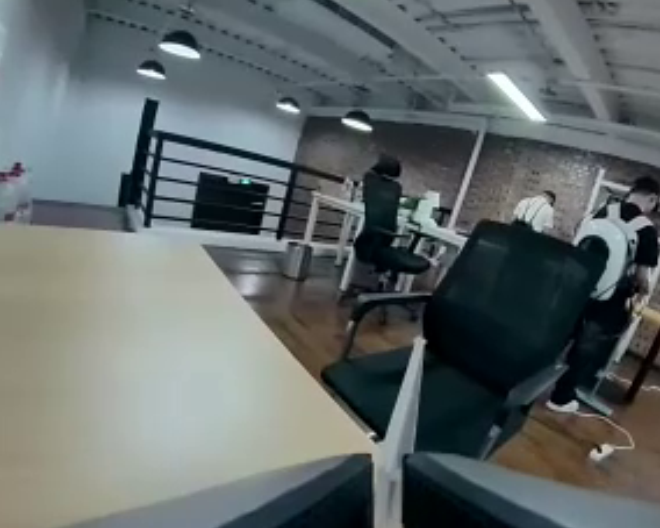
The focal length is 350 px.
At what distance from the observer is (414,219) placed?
131.04 inches

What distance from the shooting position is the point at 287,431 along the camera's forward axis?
0.848ft

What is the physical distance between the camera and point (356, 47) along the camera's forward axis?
393.4cm

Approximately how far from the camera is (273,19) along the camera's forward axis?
3.964 meters

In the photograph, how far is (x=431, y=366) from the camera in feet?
3.804

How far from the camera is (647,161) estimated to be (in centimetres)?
297.5

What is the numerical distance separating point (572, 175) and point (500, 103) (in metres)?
1.433

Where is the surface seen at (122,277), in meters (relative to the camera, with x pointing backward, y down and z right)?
(-0.451, 0.018, -0.283)

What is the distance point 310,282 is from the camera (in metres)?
3.069

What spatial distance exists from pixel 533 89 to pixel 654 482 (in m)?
4.181

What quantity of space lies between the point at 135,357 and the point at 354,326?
0.784 meters

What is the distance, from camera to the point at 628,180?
3.160 m

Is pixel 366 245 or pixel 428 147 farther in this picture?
pixel 428 147

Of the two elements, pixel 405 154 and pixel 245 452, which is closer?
pixel 245 452

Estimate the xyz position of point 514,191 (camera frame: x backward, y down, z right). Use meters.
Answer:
(-4.259, -0.987, 2.450)

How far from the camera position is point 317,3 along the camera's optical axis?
3.099 metres

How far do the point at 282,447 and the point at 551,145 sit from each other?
16.250 ft

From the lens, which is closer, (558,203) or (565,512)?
(565,512)

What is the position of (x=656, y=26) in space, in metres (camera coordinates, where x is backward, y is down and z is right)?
(-1.689, -1.848, 2.388)

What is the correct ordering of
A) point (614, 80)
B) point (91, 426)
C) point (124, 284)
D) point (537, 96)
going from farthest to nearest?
point (537, 96) → point (614, 80) → point (124, 284) → point (91, 426)

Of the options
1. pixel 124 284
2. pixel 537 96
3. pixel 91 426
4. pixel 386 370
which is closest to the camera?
pixel 91 426

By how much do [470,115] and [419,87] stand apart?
33.46 inches

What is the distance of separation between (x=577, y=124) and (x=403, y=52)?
2342mm
